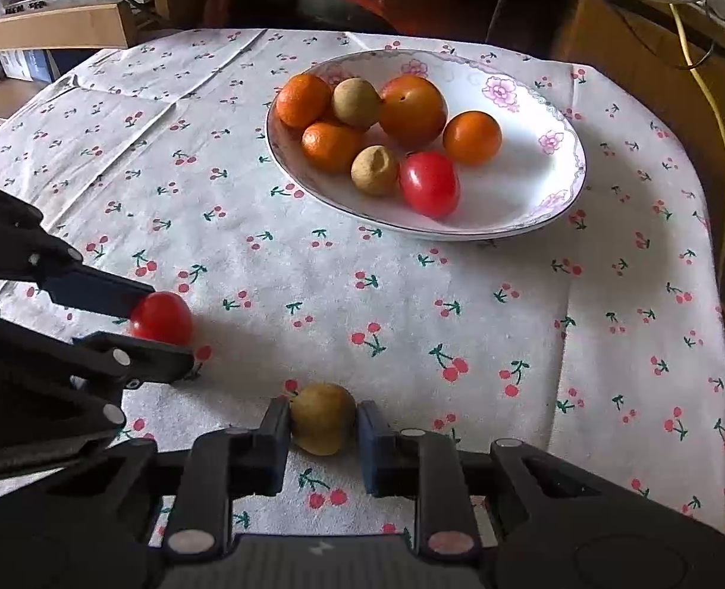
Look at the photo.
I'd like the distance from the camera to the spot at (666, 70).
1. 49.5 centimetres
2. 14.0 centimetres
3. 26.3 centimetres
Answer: 3
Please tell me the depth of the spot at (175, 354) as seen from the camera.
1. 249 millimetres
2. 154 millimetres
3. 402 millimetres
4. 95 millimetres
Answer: 2
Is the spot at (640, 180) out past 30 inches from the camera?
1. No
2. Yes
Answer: 1
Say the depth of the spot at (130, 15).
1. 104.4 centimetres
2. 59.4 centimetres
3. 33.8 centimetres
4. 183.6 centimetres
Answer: 3
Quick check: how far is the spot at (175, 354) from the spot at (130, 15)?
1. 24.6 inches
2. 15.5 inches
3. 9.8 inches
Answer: 2
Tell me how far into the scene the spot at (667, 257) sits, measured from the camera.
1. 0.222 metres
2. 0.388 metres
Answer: 1
